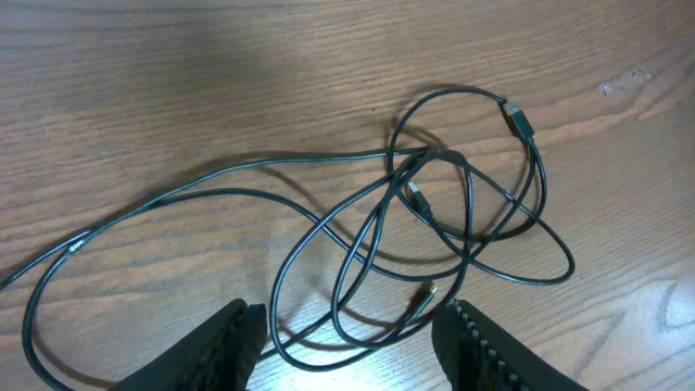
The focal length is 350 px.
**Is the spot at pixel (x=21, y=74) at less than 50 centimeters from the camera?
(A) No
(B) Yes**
(B) Yes

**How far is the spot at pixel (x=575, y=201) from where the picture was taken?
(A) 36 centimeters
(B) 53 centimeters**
(A) 36 centimeters

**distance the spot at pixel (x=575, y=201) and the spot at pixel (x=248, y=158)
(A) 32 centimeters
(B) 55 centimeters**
(A) 32 centimeters

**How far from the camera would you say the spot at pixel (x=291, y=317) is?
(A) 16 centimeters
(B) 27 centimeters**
(B) 27 centimeters

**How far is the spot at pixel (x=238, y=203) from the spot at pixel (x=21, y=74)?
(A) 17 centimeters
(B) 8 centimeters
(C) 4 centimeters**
(A) 17 centimeters

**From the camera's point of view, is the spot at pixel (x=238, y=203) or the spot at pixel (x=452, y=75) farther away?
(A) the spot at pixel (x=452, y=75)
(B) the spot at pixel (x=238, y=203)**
(A) the spot at pixel (x=452, y=75)

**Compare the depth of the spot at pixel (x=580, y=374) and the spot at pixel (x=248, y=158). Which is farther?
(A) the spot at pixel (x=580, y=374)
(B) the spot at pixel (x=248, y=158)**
(A) the spot at pixel (x=580, y=374)

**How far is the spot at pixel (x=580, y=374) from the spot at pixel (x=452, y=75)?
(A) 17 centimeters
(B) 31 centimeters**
(B) 31 centimeters

